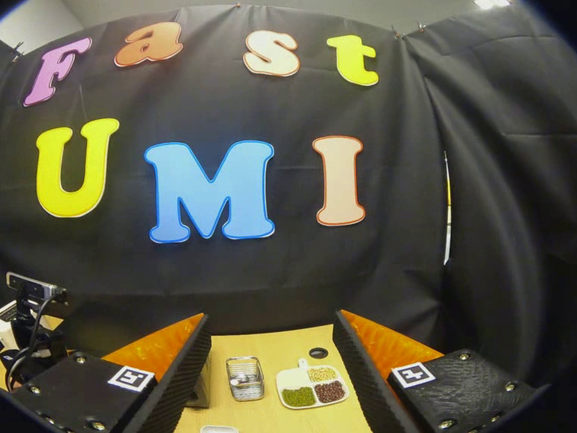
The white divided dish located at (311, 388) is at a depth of 15.9 inches.
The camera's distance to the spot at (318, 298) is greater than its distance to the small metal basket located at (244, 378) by 11.3 inches.
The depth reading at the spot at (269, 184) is 24.7 inches.
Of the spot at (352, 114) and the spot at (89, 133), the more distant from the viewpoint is the spot at (352, 114).
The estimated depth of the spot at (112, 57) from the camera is 17.1 inches.
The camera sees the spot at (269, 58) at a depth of 23.1 inches.
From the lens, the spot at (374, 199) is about 28.2 inches away.
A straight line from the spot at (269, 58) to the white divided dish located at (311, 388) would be 39.0 inches long.
